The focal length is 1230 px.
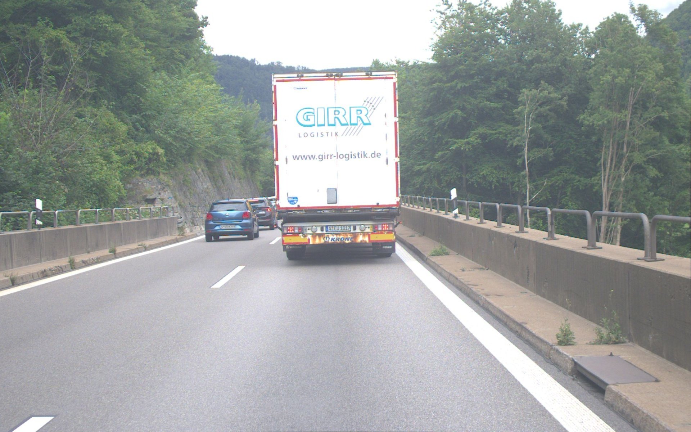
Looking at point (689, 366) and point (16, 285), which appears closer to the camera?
point (689, 366)

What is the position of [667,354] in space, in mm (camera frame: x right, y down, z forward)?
(2598, 1137, 9897)

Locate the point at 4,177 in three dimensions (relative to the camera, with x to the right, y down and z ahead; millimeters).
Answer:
(-10403, -1031, 37837)

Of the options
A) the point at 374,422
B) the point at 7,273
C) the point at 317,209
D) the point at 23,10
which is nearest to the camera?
the point at 374,422

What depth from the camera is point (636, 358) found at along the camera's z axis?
1010 centimetres

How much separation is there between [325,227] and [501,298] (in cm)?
925

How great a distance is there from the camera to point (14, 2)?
52482 mm

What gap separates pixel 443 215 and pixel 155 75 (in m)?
29.9

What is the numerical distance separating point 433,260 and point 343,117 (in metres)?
3.91

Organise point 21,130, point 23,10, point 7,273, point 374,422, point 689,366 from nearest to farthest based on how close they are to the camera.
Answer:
point 374,422, point 689,366, point 7,273, point 21,130, point 23,10

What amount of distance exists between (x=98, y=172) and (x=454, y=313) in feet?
114

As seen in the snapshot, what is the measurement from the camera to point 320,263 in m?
26.0

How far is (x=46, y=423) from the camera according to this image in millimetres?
8177

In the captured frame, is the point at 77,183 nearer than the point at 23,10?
Yes

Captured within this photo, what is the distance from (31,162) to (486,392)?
1324 inches

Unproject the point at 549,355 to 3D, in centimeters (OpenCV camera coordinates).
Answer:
(189, 132, 1134)

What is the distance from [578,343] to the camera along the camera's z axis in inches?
425

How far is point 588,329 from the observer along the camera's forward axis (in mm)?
12100

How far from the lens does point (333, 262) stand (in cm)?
2646

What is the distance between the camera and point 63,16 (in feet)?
179

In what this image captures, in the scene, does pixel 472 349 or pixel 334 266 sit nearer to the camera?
pixel 472 349

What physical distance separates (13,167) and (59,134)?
5.85 meters

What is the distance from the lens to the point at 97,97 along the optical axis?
172 ft
